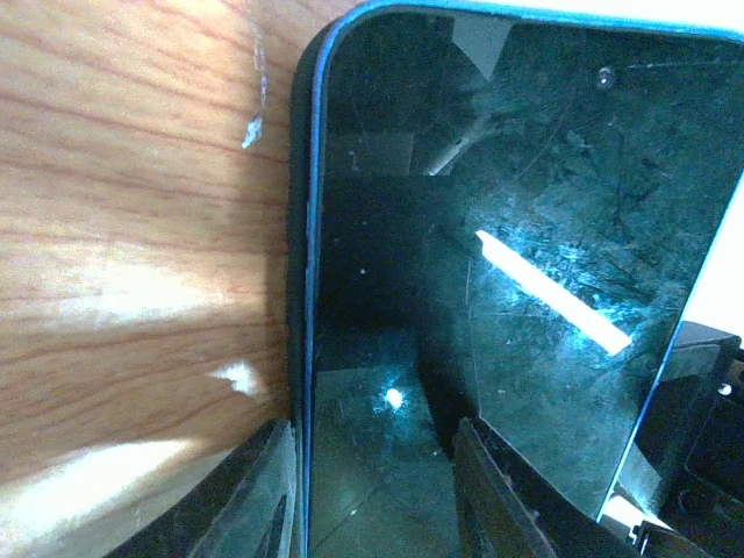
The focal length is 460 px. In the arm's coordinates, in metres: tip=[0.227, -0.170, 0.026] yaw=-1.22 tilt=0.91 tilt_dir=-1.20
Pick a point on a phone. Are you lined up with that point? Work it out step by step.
Phone: pixel (515, 174)
Spot straight below the gripper: (344, 430)
Offset right in the image ≈ 0.033 m
Offset up in the image ≈ 0.053 m
Image right, in the arm's axes = (cos(yaw), sin(yaw)) = (cos(-1.22), sin(-1.22)) = (0.344, -0.939)
Image up, in the arm's axes = (-sin(yaw), cos(yaw)) = (0.939, 0.344)
Move = offset right * image right + offset up * image up = 0.033 * (0.344, -0.939) + 0.053 * (0.939, 0.344) = (0.061, -0.013) m
New position = tip + move = (0.227, -0.170) + (0.061, -0.013) = (0.288, -0.183) m
Length of the move = sqrt(0.061^2 + (-0.013)^2) = 0.062 m
Lined up (within 0.02 m)? 0.062 >= 0.02, so no
